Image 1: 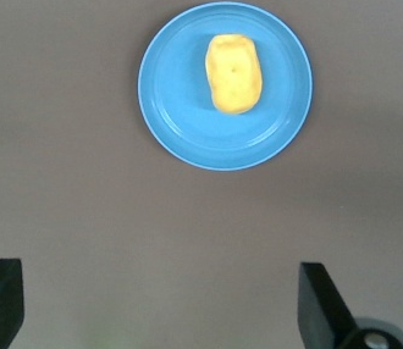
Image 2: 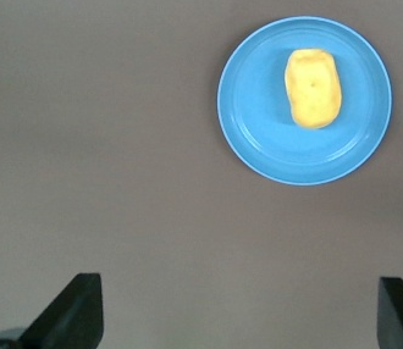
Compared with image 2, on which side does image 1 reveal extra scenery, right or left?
right
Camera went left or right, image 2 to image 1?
right
